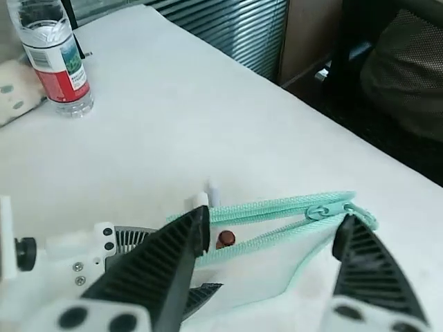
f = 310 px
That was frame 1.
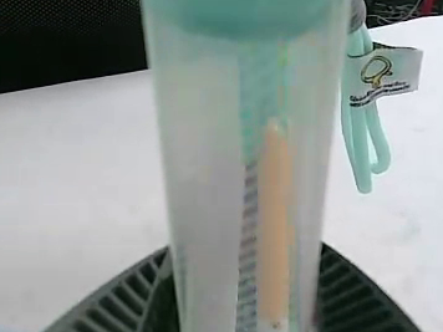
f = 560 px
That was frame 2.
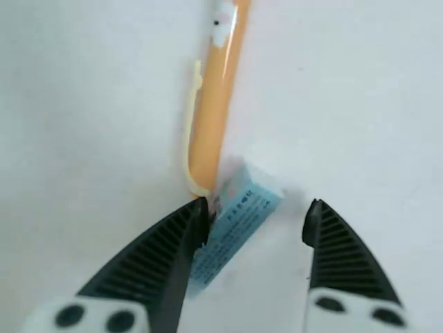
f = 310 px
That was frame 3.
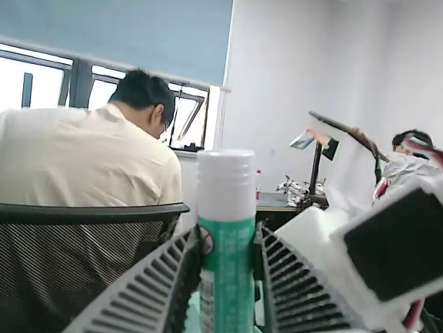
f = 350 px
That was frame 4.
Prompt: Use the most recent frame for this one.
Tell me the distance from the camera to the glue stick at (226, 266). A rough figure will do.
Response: 12 centimetres.

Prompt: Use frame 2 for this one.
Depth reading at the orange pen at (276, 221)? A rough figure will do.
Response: 10 centimetres.

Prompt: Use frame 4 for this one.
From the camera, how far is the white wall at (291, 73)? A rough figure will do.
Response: 329 centimetres.

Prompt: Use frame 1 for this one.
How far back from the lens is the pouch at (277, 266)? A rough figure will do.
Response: 36 centimetres.

